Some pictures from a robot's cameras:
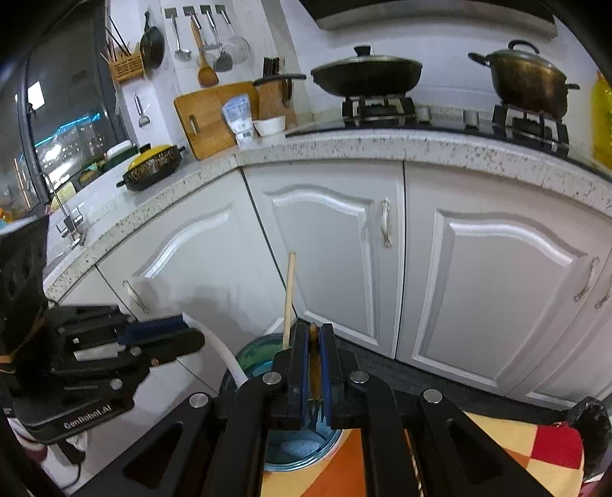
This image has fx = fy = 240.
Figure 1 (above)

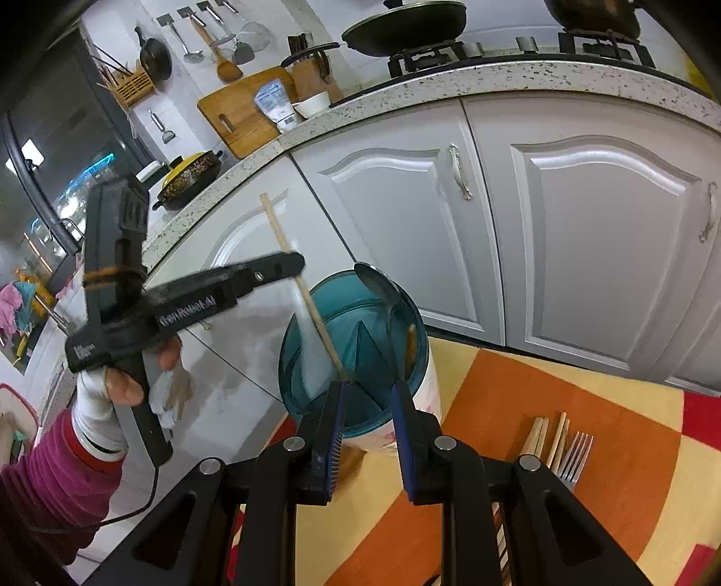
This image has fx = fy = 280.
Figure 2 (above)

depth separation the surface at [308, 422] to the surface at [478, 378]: 17.4 centimeters.
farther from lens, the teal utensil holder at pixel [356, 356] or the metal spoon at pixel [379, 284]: The teal utensil holder.
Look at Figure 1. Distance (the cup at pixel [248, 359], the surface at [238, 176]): 55.1 centimeters.
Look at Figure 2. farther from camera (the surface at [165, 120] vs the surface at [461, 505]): The surface at [165, 120].
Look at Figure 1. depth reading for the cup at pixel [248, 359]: 21.3 centimeters.
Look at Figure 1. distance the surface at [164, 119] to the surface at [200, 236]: 73.3 centimeters.
